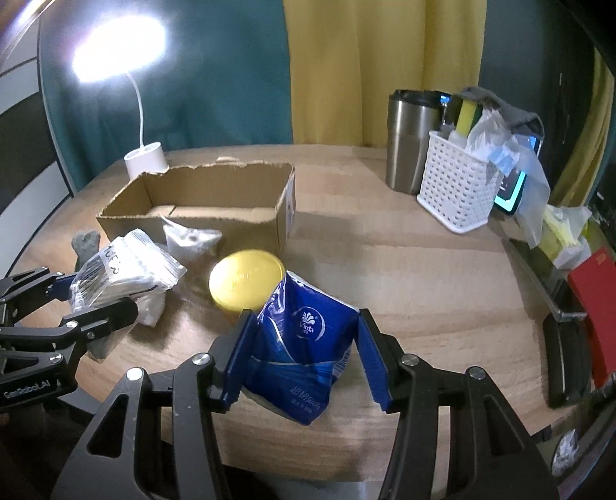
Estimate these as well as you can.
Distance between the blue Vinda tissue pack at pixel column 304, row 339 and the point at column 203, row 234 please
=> 5.2 in
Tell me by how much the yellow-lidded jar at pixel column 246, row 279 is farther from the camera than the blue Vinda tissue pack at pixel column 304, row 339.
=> 2.1 in
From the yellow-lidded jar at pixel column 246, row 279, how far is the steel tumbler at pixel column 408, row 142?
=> 11.6 in
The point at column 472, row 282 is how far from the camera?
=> 8.9 in
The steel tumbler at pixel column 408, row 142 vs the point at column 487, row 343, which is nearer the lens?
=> The point at column 487, row 343
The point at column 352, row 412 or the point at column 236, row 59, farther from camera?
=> The point at column 236, row 59
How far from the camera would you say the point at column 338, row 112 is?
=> 17.9 in
